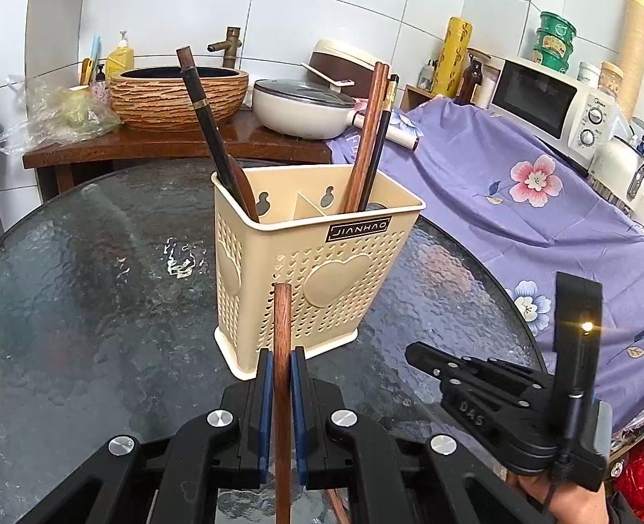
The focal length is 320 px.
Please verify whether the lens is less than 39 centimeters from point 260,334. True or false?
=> true
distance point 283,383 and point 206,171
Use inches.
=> It's about 21.0 inches.
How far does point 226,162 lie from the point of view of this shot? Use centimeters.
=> Looks like 17.5 centimeters.
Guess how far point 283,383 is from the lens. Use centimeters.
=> It's roughly 11.1 centimeters from the lens.
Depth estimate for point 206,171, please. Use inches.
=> Its depth is about 21.9 inches.
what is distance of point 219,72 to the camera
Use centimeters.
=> I'd estimate 83.2 centimeters.
